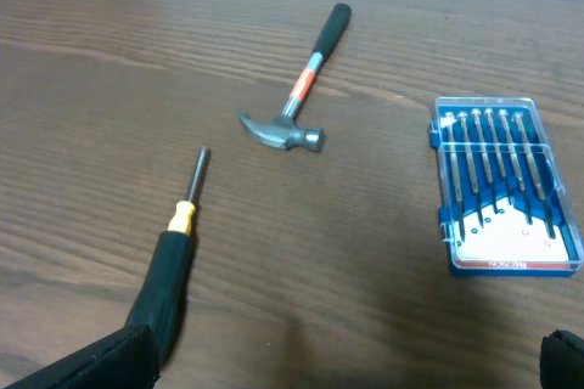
Q1. If a box is put right beside the screwdriver @ <155, 313> on its right-hand side in the picture, is it horizontally closer to the hammer @ <279, 135> than the screwdriver @ <155, 313> is?
A1. yes

Q2. To crop the screwdriver @ <155, 313> out of the photo while keeping the hammer @ <279, 135>, which edge should you trim from: top or bottom?
A2. bottom

Q3. Dragging a cursor across the photo from the right edge to the left edge, which would it pass first, the hammer @ <279, 135> or the screwdriver @ <155, 313>?
A3. the hammer

